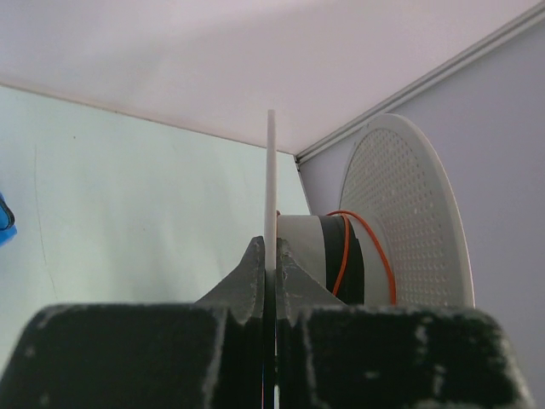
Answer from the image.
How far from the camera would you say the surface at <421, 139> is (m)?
0.142m
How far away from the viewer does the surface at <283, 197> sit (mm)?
943mm
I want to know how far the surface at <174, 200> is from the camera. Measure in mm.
661mm
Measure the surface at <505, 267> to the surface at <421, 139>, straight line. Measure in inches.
29.8in
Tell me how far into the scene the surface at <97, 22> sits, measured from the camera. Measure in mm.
473mm
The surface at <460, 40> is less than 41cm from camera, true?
nope
